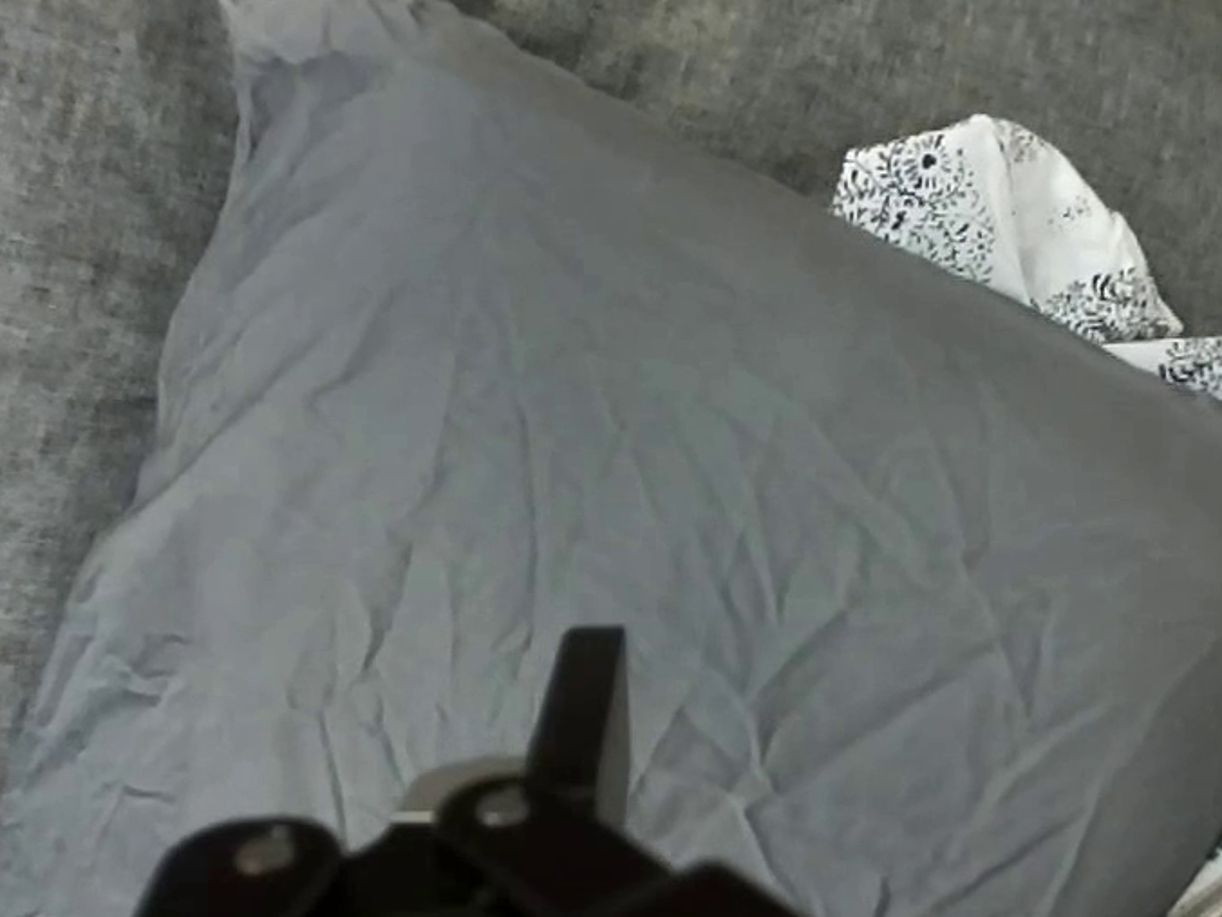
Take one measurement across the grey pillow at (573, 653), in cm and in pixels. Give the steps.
Real size ≈ 34.0 cm
Endpoints: (114, 529), (1220, 829)
Apparent size = √((1220 − 114)² + (829 − 529)²) = 1146 px
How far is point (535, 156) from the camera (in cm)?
34.8
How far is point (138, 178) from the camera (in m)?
0.425
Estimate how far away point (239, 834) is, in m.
0.107
